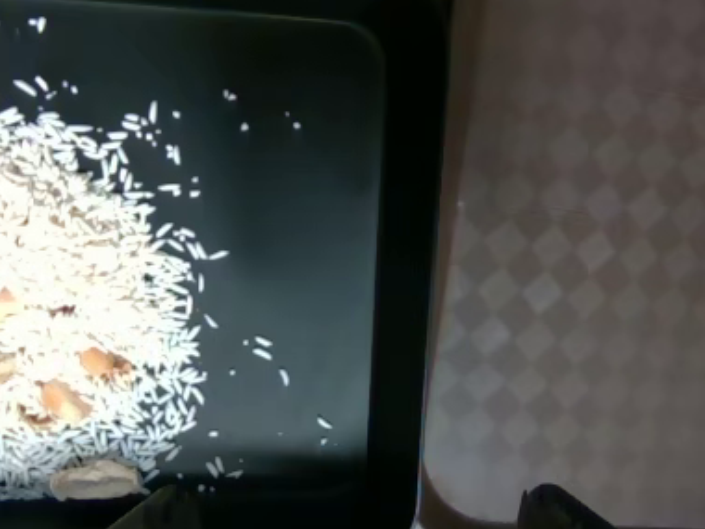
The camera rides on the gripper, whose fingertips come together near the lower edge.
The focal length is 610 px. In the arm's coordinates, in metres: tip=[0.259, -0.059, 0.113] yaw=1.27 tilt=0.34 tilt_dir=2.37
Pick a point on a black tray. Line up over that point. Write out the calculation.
Black tray: pixel (320, 41)
Where the gripper would land: (298, 345)
Gap right in the picture ≈ 0.007 m
Gap up in the picture ≈ 0.102 m
Picture right, in the arm's axes = (cos(yaw), sin(yaw)) = (cos(1.27), sin(1.27)) = (0.296, 0.955)
Picture up, in the arm's axes = (-sin(yaw), cos(yaw)) = (-0.955, 0.296)
Move = gap right × picture right + gap up × picture up = 0.007 × (0.296, 0.955) + 0.102 × (-0.955, 0.296) = (-0.095, 0.037) m
New position = tip + move = (0.259, -0.059) + (-0.095, 0.037) = (0.164, -0.022) m
Length of the move = √((-0.095)² + 0.037²) = 0.102 m
Lined up before moving (within 0.02 m)? 0.102 ≥ 0.02, so no
